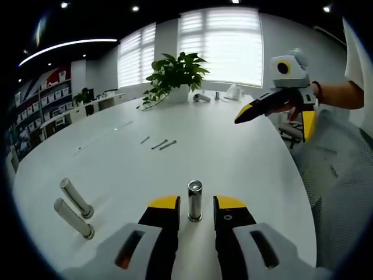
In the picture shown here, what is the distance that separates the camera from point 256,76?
1.818 m

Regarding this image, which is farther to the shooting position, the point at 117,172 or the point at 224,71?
the point at 224,71

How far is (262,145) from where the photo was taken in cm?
29.5

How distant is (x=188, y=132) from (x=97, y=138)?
0.322 metres

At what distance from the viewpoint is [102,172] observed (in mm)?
193

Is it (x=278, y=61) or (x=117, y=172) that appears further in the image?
(x=117, y=172)

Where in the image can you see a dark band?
(318,92)

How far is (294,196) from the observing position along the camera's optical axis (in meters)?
0.144

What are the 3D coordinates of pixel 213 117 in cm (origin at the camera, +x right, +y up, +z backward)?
(7.6, 10.2, -49.8)

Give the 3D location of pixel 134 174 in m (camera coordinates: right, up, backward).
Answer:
(-0.110, -0.058, -0.200)

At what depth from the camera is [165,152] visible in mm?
269

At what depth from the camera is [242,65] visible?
5.987 ft

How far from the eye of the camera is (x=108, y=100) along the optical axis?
8.231 feet

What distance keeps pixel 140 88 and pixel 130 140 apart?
3.186 m

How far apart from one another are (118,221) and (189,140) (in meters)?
0.247

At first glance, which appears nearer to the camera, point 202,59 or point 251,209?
point 251,209

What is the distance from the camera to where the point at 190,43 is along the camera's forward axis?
195.3cm

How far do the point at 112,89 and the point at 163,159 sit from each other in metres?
4.575
